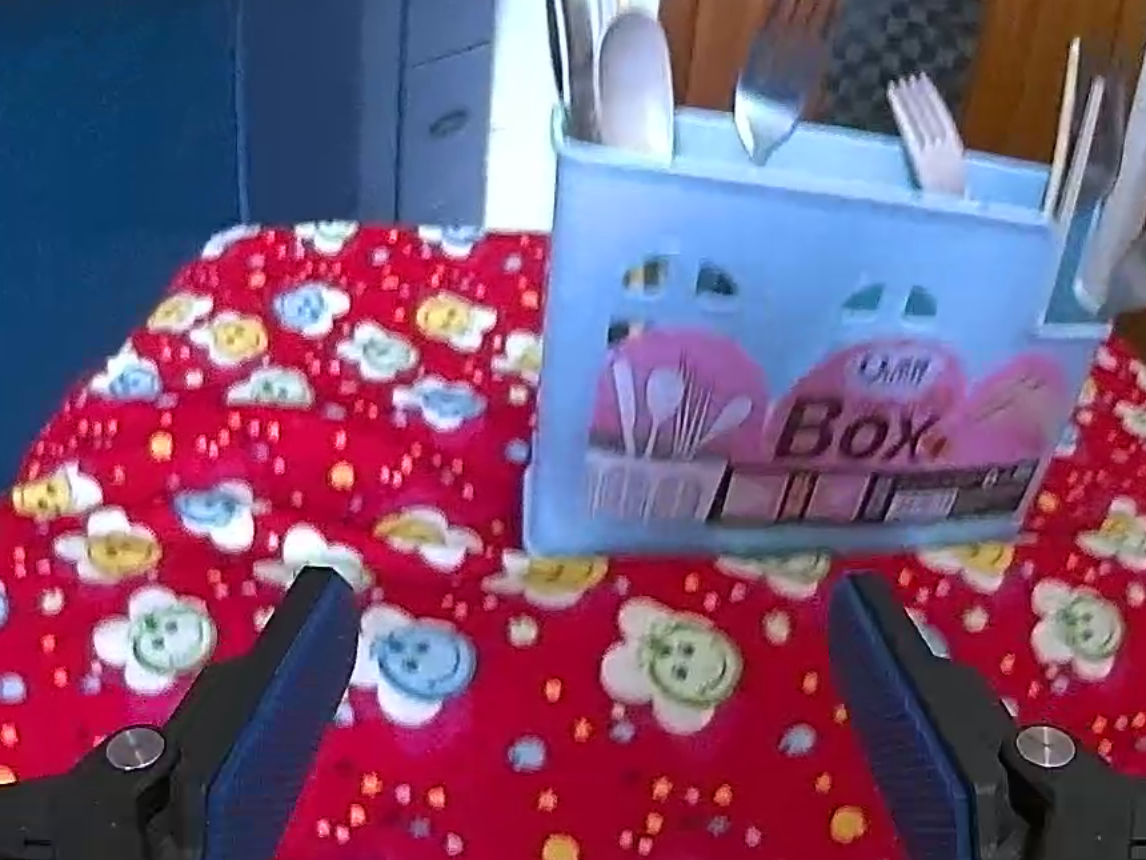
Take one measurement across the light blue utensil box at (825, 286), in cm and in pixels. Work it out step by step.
Real span ≈ 14.2 cm
Edges: (800, 552), (840, 130)
Span in the image = sqrt((840 - 800)^2 + (552 - 130)^2) = 424 px
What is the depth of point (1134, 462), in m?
0.35
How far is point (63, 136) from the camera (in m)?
0.51
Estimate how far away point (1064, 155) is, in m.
0.26
